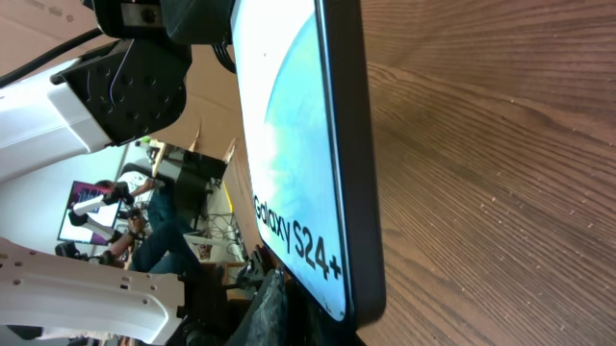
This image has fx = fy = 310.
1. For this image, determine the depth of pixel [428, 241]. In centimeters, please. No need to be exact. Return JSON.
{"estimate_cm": 30}
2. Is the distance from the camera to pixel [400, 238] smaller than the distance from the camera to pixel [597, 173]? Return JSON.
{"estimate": false}
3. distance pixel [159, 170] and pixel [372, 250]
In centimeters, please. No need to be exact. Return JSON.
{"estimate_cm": 382}
